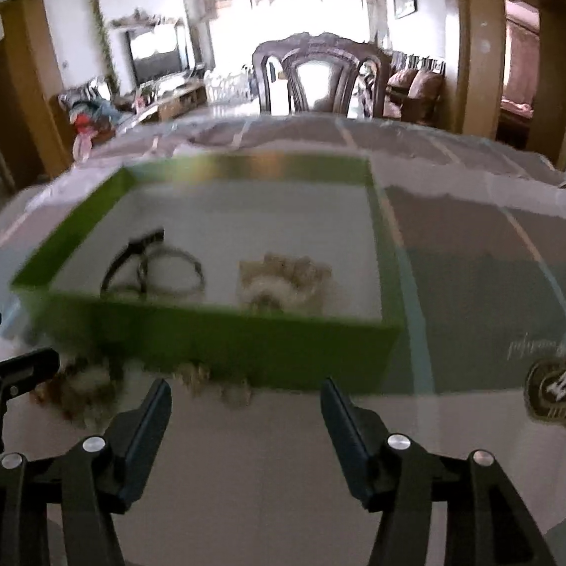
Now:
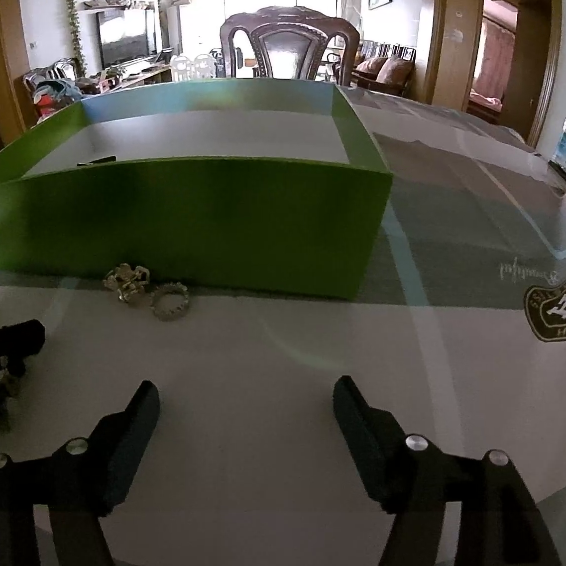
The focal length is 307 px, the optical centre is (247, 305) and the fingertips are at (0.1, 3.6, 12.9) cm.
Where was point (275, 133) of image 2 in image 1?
[310, 204]
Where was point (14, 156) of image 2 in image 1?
[66, 231]
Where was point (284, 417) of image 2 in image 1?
[309, 484]
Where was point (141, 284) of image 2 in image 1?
[204, 379]
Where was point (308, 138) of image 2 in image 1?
[340, 214]
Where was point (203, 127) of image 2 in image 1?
[243, 199]
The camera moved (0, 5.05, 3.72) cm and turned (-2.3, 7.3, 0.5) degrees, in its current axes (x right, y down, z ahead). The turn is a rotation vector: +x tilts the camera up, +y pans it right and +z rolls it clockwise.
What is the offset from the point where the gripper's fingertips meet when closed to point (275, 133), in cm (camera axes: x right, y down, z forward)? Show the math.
Same point in image 1: (310, 204)
Lens distortion: too large to triangulate
Depth: about 25.9 cm
Right of the camera: about 2.6 cm
Down from the camera: about -16.3 cm
From the fingertips = (right, down, depth) - fingertips = (2.6, -16.3, 25.9) - (0.1, 3.6, 12.9) = (2.5, -19.9, 13.0) cm
Between the fingers? no
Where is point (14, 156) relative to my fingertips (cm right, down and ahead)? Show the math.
Same point in image 1: (66, 231)
Lens distortion: too large to triangulate
Depth: about 18.1 cm
Right of the camera: about -19.9 cm
Down from the camera: about -12.7 cm
From the fingertips = (right, down, depth) - fingertips = (-19.9, -12.7, 18.1) - (0.1, 3.6, 12.9) = (-20.0, -16.3, 5.2) cm
Between the fingers? no
